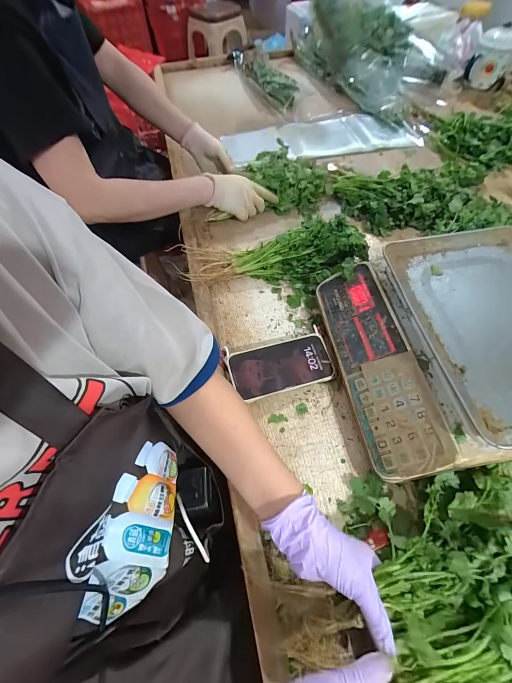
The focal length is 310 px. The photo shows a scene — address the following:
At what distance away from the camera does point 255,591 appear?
0.350 m

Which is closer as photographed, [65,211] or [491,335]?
[65,211]

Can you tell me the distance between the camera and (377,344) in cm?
46.8

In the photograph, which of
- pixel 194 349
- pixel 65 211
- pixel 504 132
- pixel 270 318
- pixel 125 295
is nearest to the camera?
pixel 65 211

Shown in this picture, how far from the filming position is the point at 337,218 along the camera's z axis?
2.157ft

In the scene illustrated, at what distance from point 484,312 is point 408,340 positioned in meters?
0.111

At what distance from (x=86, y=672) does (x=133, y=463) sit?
25.3 cm

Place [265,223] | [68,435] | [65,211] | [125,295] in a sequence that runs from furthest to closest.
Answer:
[265,223], [125,295], [65,211], [68,435]

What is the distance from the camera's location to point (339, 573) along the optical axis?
28.9 centimetres

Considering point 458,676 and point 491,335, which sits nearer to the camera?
point 458,676

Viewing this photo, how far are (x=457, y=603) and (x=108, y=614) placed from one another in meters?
0.355

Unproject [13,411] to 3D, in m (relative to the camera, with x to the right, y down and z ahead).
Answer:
(-0.132, 0.038, 0.170)

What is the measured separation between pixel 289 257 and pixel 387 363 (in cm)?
29.4

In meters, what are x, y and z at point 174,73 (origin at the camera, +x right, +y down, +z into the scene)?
(-0.340, -1.113, 1.303)

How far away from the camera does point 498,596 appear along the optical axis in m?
0.314

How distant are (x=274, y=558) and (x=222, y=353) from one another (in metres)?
0.289

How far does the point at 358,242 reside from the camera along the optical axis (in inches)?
24.08

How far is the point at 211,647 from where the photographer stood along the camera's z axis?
363 millimetres

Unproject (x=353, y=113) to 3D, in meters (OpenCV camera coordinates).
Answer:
(0.305, -0.713, 0.981)

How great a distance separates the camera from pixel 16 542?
19.1 centimetres

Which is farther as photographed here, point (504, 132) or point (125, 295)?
point (504, 132)

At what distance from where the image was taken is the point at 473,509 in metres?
0.377

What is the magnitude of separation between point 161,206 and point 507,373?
2.126 ft
